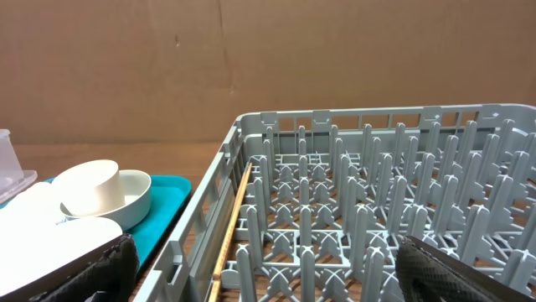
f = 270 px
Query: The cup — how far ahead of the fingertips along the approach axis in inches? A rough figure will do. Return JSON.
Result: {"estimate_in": 8}
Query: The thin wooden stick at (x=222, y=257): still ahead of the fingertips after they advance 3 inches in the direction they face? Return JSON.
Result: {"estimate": true}
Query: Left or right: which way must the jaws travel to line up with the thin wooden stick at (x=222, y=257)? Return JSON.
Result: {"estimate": "left"}
